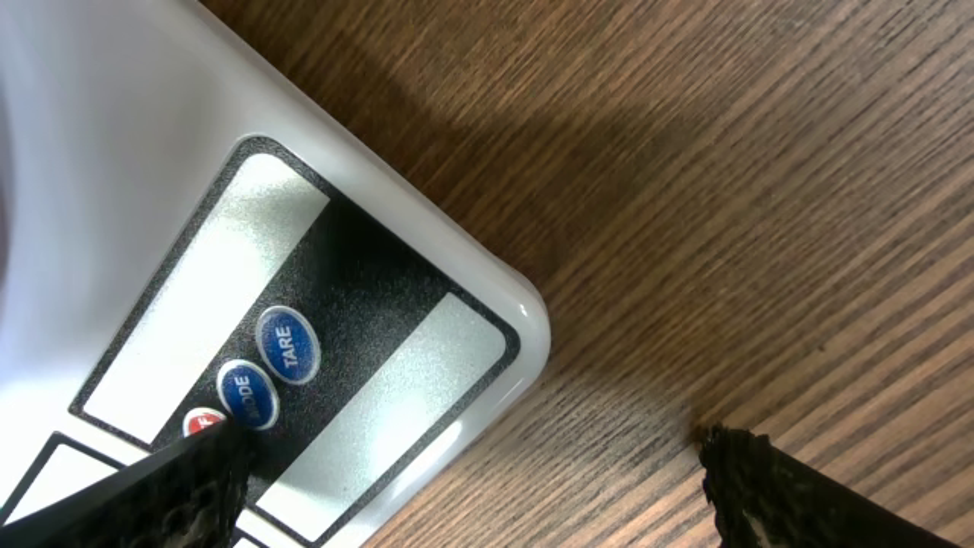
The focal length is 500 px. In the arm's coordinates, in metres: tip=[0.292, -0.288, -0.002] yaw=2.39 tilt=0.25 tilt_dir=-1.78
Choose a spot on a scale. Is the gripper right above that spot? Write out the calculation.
Scale: pixel (245, 282)
Where the gripper would land: (492, 417)
Error right in the image ~ -0.040 m
Error up in the image ~ 0.034 m
Image right, in the arm's axes = (cos(yaw), sin(yaw)) = (cos(2.39), sin(2.39)) = (-0.731, 0.683)
Image up, in the arm's axes = (-sin(yaw), cos(yaw)) = (-0.683, -0.731)
Move = error right * image right + error up * image up = -0.040 * (-0.731, 0.683) + 0.034 * (-0.683, -0.731) = (0.006, -0.052) m
Target = tip + move = (0.292, -0.288) + (0.006, -0.052) = (0.298, -0.340) m
Length of the move = sqrt(0.006**2 + (-0.052)**2) = 0.052 m
Lined up (within 0.02 m)? 0.052 >= 0.02, so no
